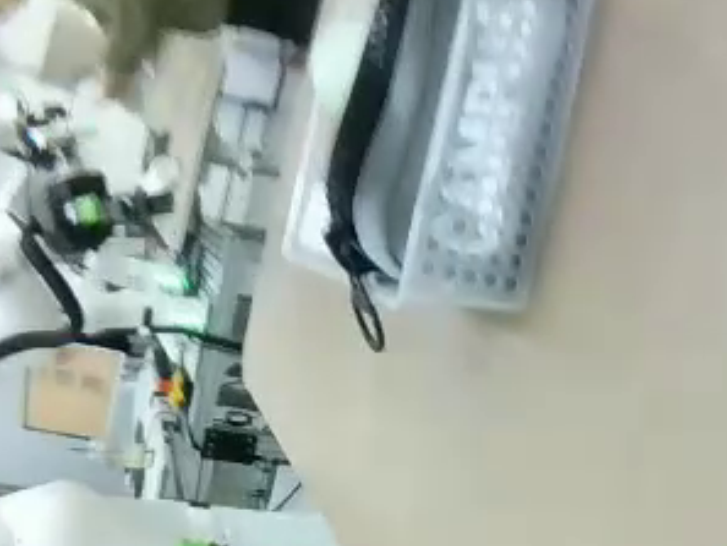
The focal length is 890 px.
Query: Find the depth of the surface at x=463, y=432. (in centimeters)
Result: 50.1 cm
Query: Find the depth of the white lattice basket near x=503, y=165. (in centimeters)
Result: 44.0 cm
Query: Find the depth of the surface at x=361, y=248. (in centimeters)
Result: 46.5 cm
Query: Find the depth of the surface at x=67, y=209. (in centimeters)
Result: 93.0 cm
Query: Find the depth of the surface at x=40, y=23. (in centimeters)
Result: 505.8 cm
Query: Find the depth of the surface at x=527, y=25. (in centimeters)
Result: 43.1 cm
